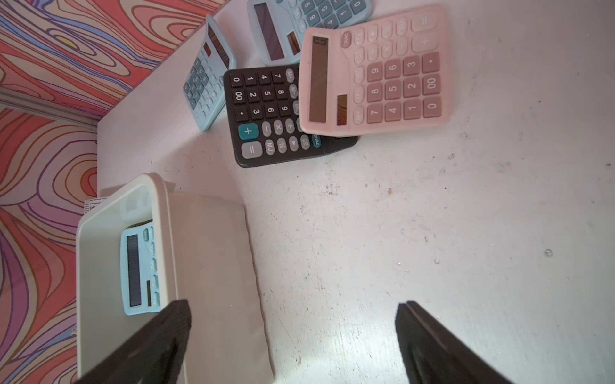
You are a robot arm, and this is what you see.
Camera-wise, the light blue calculator seen at (137, 250) or the black calculator seen at (270, 139), which is closer? Reply in plain English.
The black calculator is closer.
Grasp planning: width of the pink calculator seen at (374, 69)? (Unit: centimeters) Reply in plain English.
About 15.7 centimeters.
Could you tell me how far apart the light blue calculator seen at (137, 250) and the pink calculator seen at (374, 69) really are? (Unit: centimeters) Reply in plain English.
About 39.9 centimeters, straight-line.
